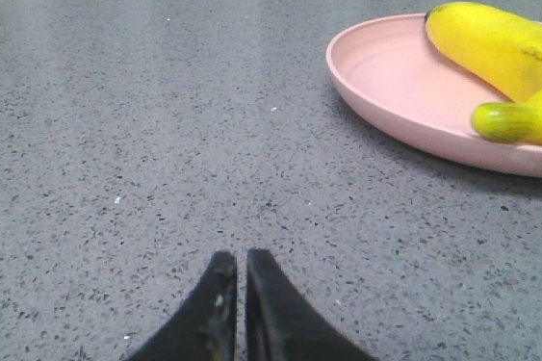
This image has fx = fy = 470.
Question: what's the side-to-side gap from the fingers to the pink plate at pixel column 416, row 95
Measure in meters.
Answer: Roughly 0.118 m right for the pink plate at pixel column 416, row 95.

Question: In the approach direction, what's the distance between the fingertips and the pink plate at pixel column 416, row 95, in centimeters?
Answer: 21.1 cm or so.

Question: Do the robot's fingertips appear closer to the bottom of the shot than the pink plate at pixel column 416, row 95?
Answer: Yes.

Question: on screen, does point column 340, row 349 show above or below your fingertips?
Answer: In the frame, point column 340, row 349 is below the fingertips.

